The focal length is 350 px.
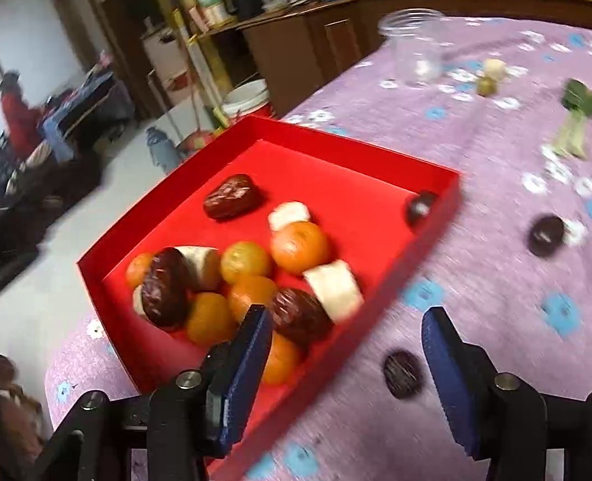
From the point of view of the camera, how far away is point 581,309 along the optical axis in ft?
0.471

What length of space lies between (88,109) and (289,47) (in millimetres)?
2626

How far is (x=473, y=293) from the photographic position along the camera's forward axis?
0.182 m

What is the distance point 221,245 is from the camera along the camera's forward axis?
0.914 ft

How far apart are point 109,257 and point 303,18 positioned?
4.410 feet

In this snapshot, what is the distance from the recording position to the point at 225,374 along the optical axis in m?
0.082

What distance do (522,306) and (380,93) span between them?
0.309 meters

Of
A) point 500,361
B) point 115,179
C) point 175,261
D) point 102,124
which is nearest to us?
point 500,361

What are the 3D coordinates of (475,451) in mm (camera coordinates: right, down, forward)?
(39, 49, 60)

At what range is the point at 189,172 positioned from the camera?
33.0 cm

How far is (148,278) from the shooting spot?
0.663 feet

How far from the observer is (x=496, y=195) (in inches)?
8.77

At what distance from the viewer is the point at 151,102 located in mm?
3284

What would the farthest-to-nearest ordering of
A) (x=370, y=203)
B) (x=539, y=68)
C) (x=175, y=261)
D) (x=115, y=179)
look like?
(x=115, y=179) > (x=539, y=68) > (x=370, y=203) > (x=175, y=261)

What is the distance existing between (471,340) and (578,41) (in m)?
0.525

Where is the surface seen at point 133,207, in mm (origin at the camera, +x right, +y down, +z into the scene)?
(-154, -29, 302)

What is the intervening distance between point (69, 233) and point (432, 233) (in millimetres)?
2893

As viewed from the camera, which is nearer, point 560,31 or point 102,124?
point 560,31

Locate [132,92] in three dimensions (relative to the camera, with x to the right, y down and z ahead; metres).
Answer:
(-1.814, -1.543, 3.197)

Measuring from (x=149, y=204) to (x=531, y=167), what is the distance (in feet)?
1.120

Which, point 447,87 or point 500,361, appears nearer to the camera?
point 500,361

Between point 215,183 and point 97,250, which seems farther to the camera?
point 215,183

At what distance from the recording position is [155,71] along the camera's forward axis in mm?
3283
